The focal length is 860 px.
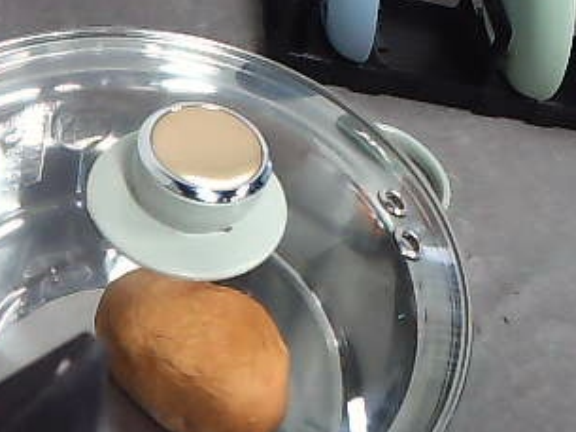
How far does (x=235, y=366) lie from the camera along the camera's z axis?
0.357 metres

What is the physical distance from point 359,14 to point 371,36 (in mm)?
25

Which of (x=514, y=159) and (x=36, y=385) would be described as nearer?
(x=36, y=385)

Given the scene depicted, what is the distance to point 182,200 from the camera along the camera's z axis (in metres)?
0.287

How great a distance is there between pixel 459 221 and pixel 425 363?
0.265 meters

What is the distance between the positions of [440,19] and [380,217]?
0.390m

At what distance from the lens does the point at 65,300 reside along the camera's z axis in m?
0.451

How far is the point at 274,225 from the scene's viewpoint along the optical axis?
0.316 meters

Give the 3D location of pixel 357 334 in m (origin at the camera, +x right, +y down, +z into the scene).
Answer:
(0.034, 0.058, 0.425)

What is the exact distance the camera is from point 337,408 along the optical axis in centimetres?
42.9

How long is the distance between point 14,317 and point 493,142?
0.388 meters

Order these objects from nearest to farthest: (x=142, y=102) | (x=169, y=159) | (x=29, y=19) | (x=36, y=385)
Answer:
(x=36, y=385) → (x=169, y=159) → (x=142, y=102) → (x=29, y=19)

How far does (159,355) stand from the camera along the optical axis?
359 mm

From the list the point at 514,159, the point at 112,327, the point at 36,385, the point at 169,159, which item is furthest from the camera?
the point at 514,159

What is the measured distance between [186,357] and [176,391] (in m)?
0.015

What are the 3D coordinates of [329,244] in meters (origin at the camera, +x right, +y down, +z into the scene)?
(0.021, 0.014, 0.432)

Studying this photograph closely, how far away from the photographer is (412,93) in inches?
26.20

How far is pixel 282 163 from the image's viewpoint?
42.5 centimetres

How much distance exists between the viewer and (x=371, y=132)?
0.409 m

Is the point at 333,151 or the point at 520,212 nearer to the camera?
the point at 333,151

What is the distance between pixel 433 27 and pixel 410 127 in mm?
129

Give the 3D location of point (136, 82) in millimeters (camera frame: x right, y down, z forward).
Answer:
(-70, -63, 406)

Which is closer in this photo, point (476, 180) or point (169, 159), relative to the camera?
point (169, 159)
